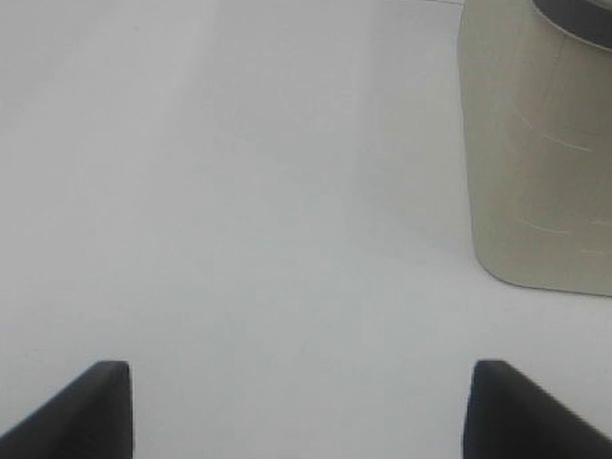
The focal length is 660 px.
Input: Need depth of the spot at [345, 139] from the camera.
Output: 21.1 in
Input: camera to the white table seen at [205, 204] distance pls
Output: 18.9 in
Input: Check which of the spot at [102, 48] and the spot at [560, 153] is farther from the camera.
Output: the spot at [102, 48]
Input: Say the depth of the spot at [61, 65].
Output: 22.9 in
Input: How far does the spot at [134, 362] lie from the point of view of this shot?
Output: 15.5 in
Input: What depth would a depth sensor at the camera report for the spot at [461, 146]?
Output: 21.1 in
